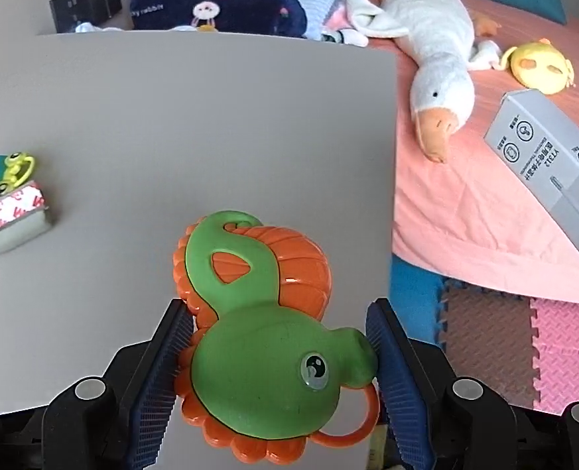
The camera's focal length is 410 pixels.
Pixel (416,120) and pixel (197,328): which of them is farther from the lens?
pixel (416,120)

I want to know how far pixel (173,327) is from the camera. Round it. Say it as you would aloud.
ten centimetres

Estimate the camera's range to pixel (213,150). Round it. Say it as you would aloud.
twenty-eight centimetres

